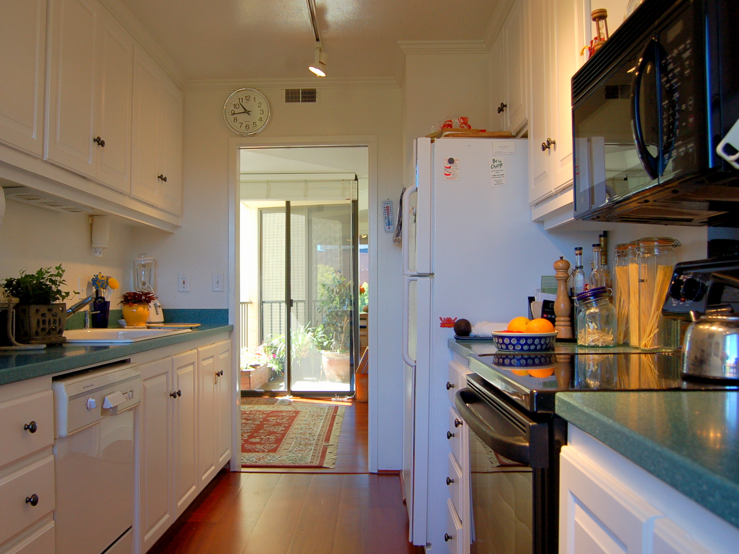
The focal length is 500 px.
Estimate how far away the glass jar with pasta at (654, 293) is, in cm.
155.7
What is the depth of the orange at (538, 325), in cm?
154.7
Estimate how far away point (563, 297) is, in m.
1.873
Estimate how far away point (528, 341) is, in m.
1.501
